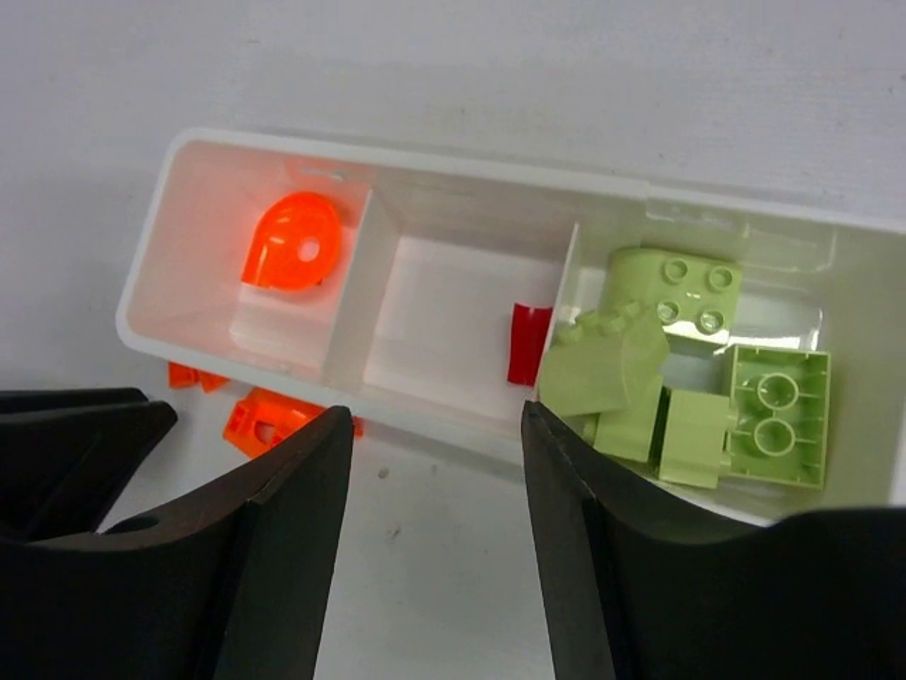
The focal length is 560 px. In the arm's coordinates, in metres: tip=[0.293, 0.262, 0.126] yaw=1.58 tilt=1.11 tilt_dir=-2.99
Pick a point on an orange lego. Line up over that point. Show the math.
Orange lego: pixel (293, 254)
Where the gripper would land: (474, 426)
Error right in the image ≈ -0.094 m
Error up in the image ≈ 0.084 m
Image right, in the arm's axes = (cos(yaw), sin(yaw)) = (cos(1.58), sin(1.58)) = (-0.009, 1.000)
Image up, in the arm's axes = (-sin(yaw), cos(yaw)) = (-1.000, -0.009)
Move = error right × image right + error up × image up = -0.094 × (-0.009, 1.000) + 0.084 × (-1.000, -0.009) = (-0.083, -0.095) m
Goal = tip + move = (0.293, 0.262) + (-0.083, -0.095) = (0.210, 0.167) m
Length of the move = √((-0.083)² + (-0.095)²) = 0.126 m
Lined up already (within 0.02 m)? 0.126 ≥ 0.02, so no
